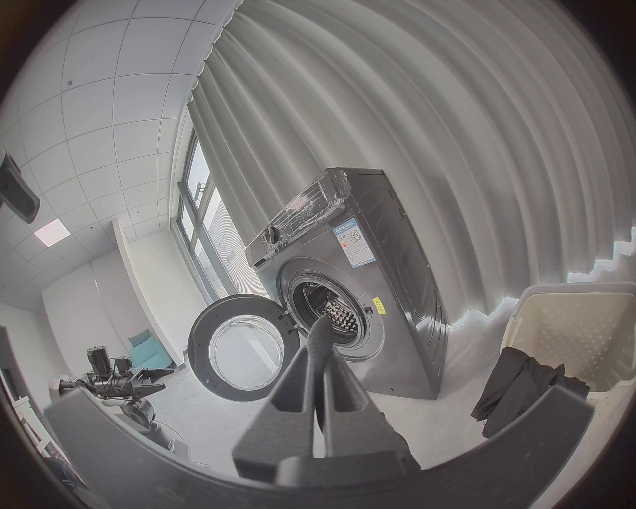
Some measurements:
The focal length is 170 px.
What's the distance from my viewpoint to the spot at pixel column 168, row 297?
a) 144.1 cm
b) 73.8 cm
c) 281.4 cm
c
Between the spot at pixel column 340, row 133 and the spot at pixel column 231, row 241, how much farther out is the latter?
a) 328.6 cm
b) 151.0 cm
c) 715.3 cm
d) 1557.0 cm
b
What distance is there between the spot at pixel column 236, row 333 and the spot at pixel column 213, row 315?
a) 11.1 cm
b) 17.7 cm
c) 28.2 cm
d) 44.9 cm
a
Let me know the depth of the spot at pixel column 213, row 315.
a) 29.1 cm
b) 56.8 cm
b
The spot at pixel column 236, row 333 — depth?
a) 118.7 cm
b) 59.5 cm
b
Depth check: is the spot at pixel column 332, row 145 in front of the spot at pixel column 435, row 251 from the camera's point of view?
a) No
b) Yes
a
